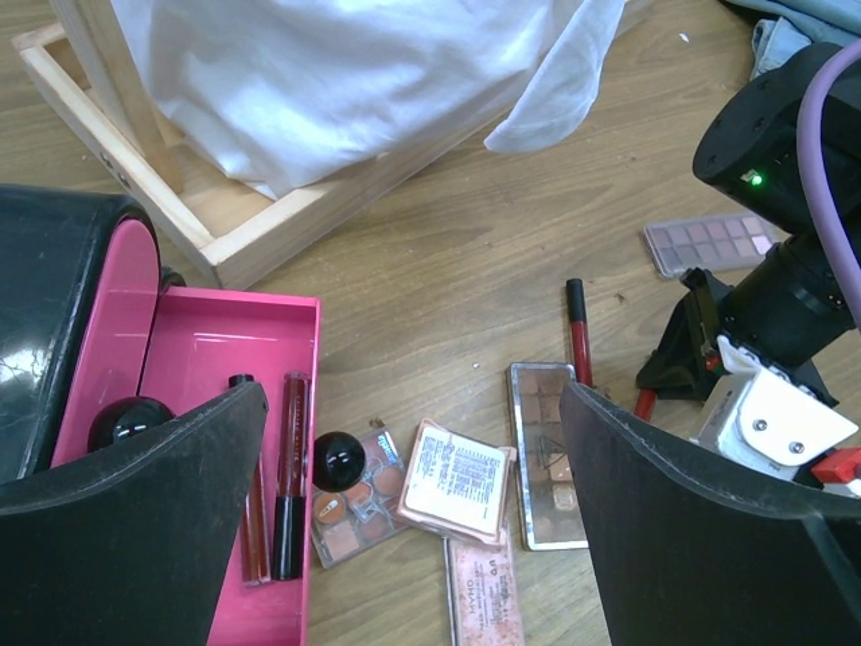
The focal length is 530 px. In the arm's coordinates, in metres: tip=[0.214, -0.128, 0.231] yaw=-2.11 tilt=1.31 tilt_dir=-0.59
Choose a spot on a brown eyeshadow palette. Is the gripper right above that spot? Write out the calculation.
Brown eyeshadow palette: pixel (536, 384)
Where the gripper would land: (366, 495)
Offset right in the picture ≈ 0.119 m
Offset up in the picture ≈ 0.081 m
Picture right, in the arm's axes = (cos(yaw), sin(yaw)) = (cos(-2.11), sin(-2.11)) = (-0.513, -0.858)
Picture up, in the arm's axes = (-sin(yaw), cos(yaw)) = (0.858, -0.513)
Move = offset right * picture right + offset up * picture up = 0.119 * (-0.513, -0.858) + 0.081 * (0.858, -0.513) = (0.008, -0.144) m
New position = tip + move = (0.214, -0.128) + (0.008, -0.144) = (0.222, -0.272) m
Length of the move = sqrt(0.008^2 + (-0.144)^2) = 0.144 m
Lined up (within 0.02 m)? 0.144 >= 0.02, so no
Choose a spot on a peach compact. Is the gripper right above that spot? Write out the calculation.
Peach compact: pixel (354, 518)
Where the gripper would land: (366, 495)
Offset right in the picture ≈ -0.007 m
Offset up in the picture ≈ -0.014 m
Picture right, in the arm's axes = (cos(yaw), sin(yaw)) = (cos(-2.11), sin(-2.11)) = (-0.513, -0.858)
Picture up, in the arm's axes = (-sin(yaw), cos(yaw)) = (0.858, -0.513)
Move = offset right * picture right + offset up * picture up = -0.007 * (-0.513, -0.858) + (-0.014) * (0.858, -0.513) = (-0.008, 0.013) m
New position = tip + move = (0.214, -0.128) + (-0.008, 0.013) = (0.206, -0.115) m
Length of the move = sqrt((-0.008)^2 + 0.013^2) = 0.015 m
Lined up (within 0.02 m)? 0.015 < 0.02, so yes
